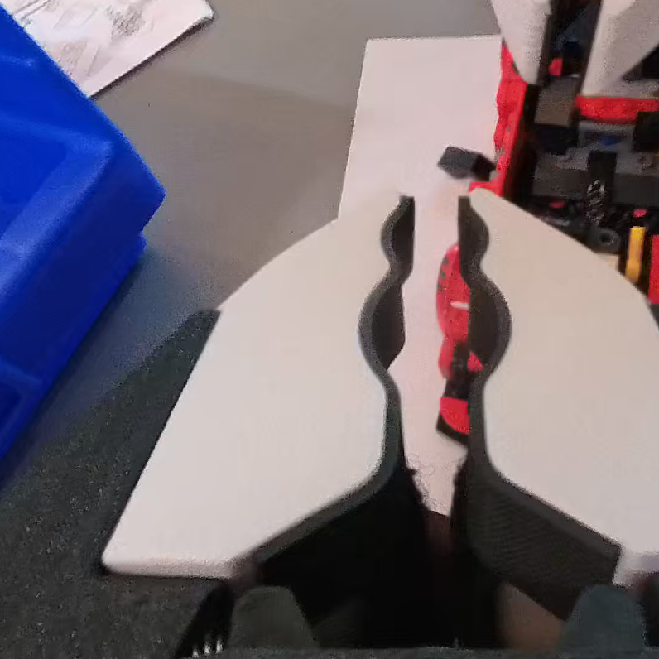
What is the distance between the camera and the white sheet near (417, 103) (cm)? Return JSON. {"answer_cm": 22.8}
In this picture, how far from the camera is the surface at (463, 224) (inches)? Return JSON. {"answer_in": 4.6}
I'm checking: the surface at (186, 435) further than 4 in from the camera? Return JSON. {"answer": false}
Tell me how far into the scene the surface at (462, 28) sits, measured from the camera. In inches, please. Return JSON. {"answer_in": 9.3}
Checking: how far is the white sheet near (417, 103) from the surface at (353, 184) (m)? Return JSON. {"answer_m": 0.040}
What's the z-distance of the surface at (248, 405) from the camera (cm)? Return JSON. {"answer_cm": 8.5}
